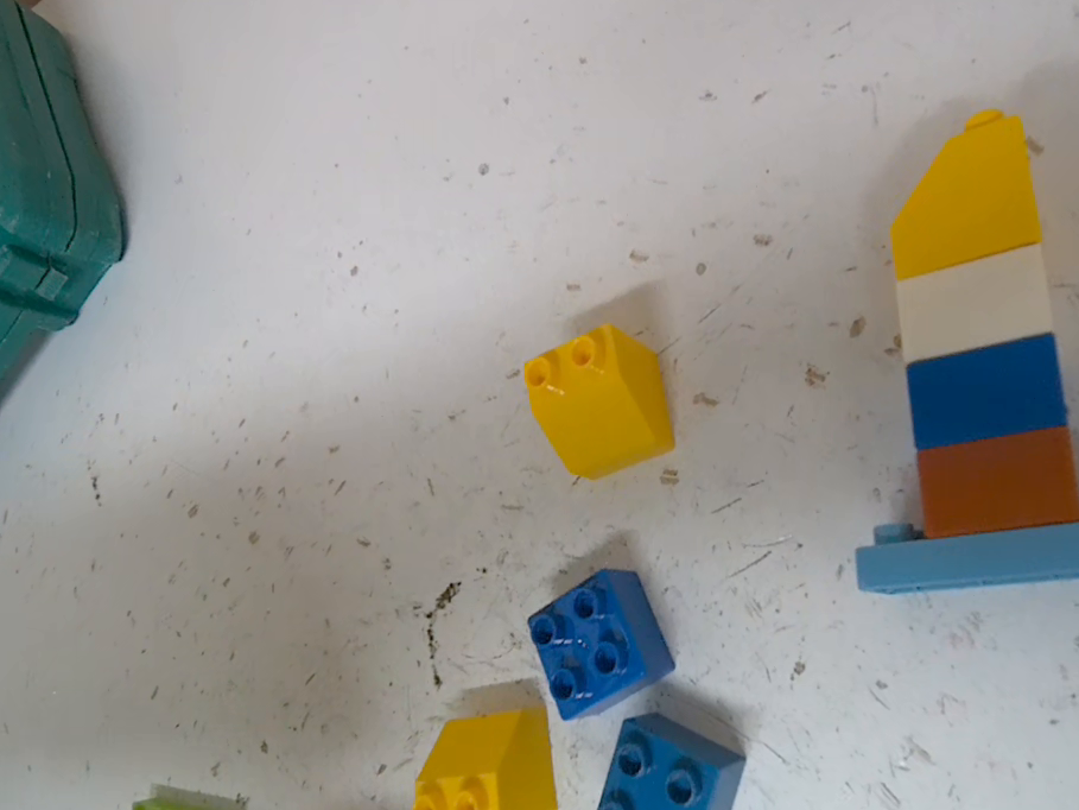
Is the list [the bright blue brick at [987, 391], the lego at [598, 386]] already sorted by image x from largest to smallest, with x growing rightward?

yes

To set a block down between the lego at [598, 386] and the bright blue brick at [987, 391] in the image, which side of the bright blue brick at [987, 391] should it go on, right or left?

left

